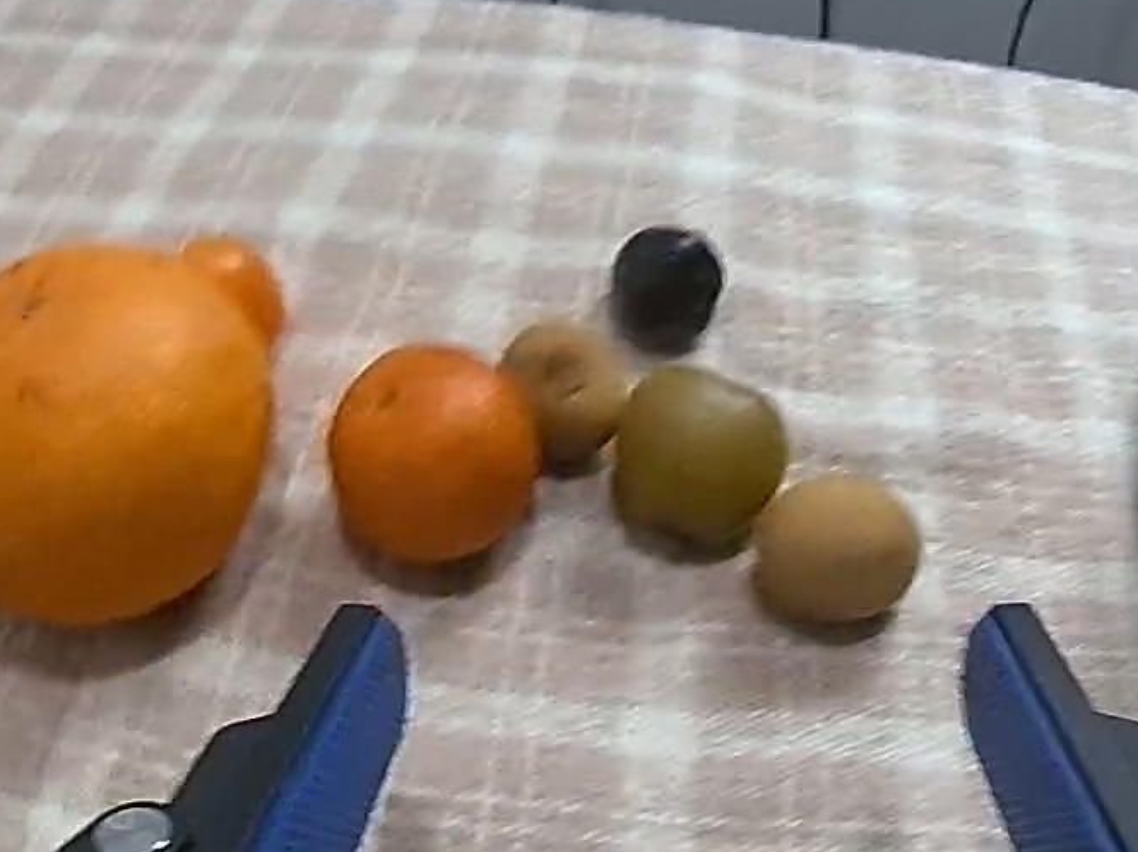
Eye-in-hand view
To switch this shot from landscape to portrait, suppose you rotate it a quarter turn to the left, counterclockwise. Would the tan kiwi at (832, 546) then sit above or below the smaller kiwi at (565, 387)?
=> above
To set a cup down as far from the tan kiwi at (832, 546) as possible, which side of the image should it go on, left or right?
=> left
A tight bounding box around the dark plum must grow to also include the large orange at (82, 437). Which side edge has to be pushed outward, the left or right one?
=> left
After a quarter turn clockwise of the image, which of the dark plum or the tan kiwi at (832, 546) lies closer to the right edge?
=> the dark plum
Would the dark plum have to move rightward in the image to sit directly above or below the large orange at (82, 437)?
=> no
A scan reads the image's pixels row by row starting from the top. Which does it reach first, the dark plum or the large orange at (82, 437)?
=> the dark plum
